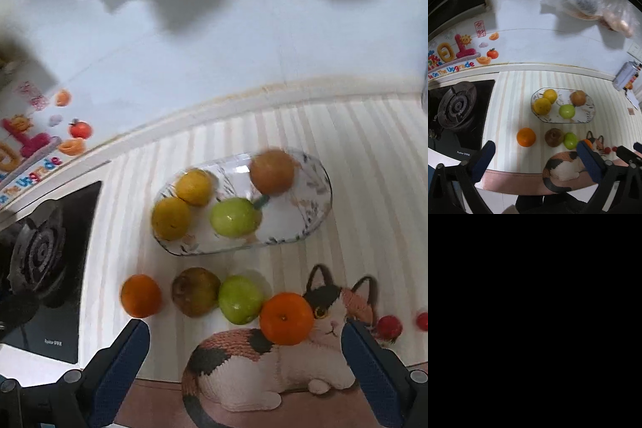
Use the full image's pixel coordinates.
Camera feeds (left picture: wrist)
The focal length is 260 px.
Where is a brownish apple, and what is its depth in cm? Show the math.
Position in the image: (272, 172)
Endpoints: (249, 172), (294, 172)
Apparent size = 294 - 249 = 45 px
Physical size ~ 6.2 cm
Depth = focal length * physical size / apparent size = 260 * 6.2 / 45 = 35.8 cm
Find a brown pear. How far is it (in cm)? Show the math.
Position in the image: (196, 292)
Endpoints: (190, 317), (199, 267)
Apparent size = sqrt((199 - 190)**2 + (317 - 267)**2) = 51 px
Physical size ~ 6.3 cm
Depth = focal length * physical size / apparent size = 260 * 6.3 / 51 = 32.1 cm
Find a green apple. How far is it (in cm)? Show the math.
Position in the image: (236, 216)
Endpoints: (235, 197), (235, 238)
Apparent size = 238 - 197 = 41 px
Physical size ~ 5.5 cm
Depth = focal length * physical size / apparent size = 260 * 5.5 / 41 = 34.9 cm
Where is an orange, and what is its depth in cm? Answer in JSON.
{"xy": [140, 295], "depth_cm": 33.6}
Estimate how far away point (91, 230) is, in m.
0.473
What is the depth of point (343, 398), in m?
0.265
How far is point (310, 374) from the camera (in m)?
0.288
